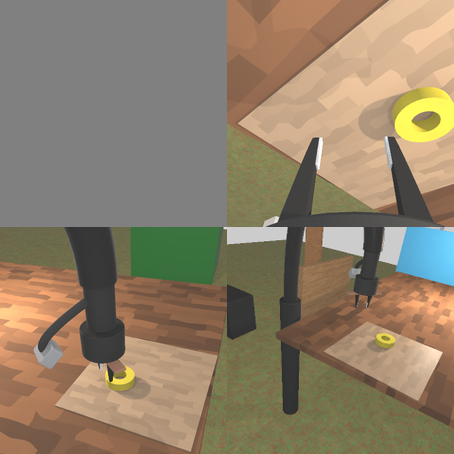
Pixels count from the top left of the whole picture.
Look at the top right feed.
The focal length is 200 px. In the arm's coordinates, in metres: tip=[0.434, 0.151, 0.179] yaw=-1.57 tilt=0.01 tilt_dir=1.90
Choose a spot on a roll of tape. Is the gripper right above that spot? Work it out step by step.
Roll of tape: pixel (423, 104)
Spot straight below the gripper: (352, 56)
Gap right in the picture: about 0.071 m
Gap up in the picture: about -0.045 m
Picture right, in the arm's axes = (cos(yaw), sin(yaw)) = (cos(-1.57), sin(-1.57)) = (0.001, -1.000)
Picture up, in the arm's axes = (-sin(yaw), cos(yaw)) = (1.000, 0.001)
Move = gap right * picture right + gap up * picture up = 0.071 * (0.001, -1.000) + (-0.045) * (1.000, 0.001) = (-0.045, -0.071) m
Target = tip + move = (0.434, 0.151) + (-0.045, -0.071) = (0.389, 0.080) m
Length of the move = sqrt((-0.045)^2 + (-0.071)^2) = 0.084 m
Lined up (within 0.02 m)? 0.084 >= 0.02, so no
